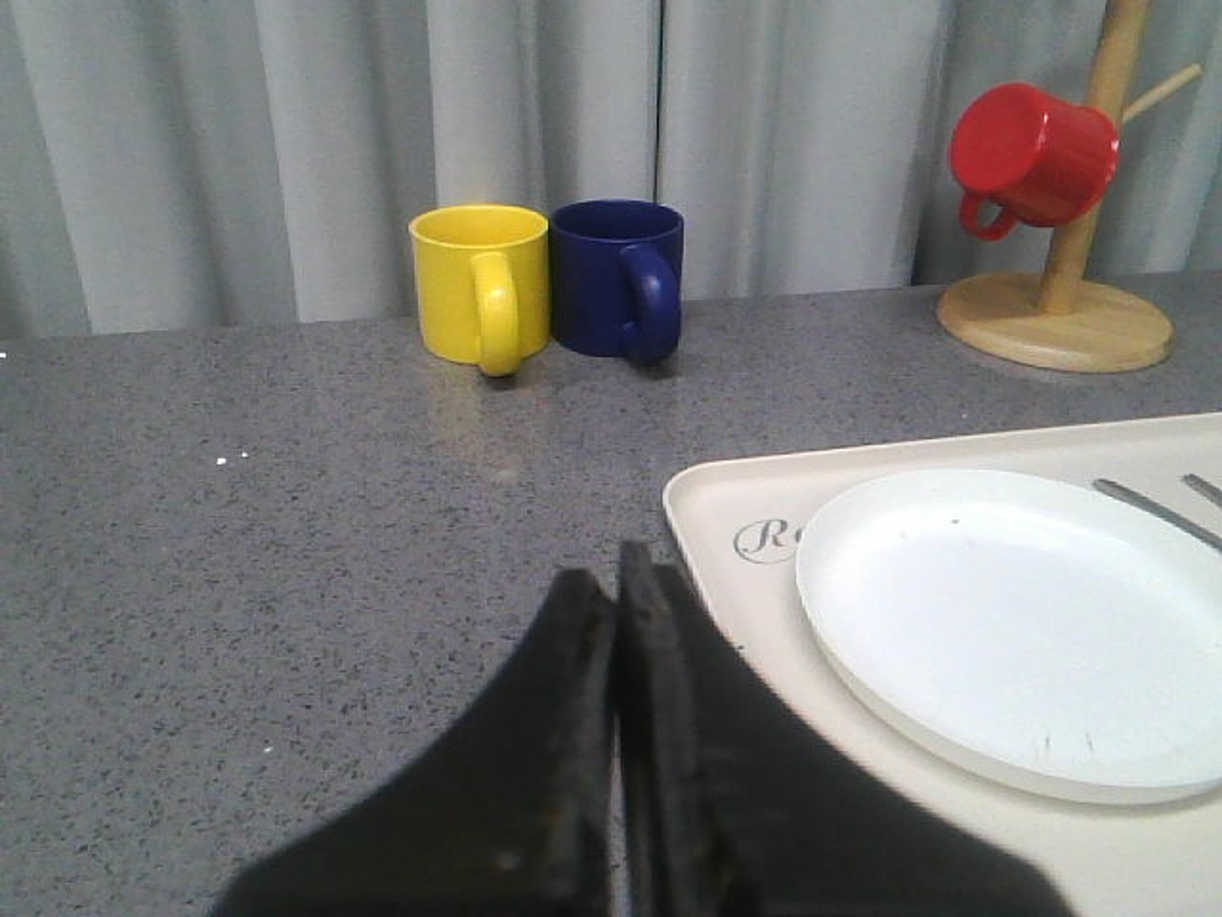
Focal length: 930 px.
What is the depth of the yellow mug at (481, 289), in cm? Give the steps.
True size ≈ 8.3 cm
Edge pixels: (416, 291), (546, 288)
Size in the image = sqrt((546 - 416)^2 + (291 - 288)^2) = 130 px
Depth = focal length * true size / size in the image = 930 * 8.3 / 130 = 59.4 cm
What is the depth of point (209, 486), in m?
0.479
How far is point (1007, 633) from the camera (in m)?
0.382
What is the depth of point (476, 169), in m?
0.631
